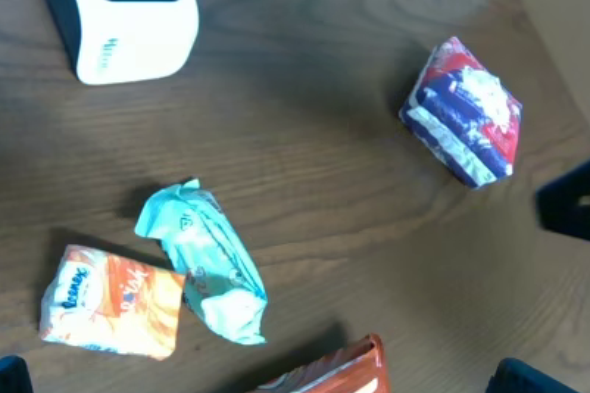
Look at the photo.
<question>Would a person facing the camera need to reach to their right to get the orange packet located at <111, 305>?
A. yes B. no</question>
<answer>A</answer>
<question>If this photo were flipped left to right, which half would the orange packet located at <111, 305> appear in, right or left?
A. left B. right</question>
<answer>B</answer>
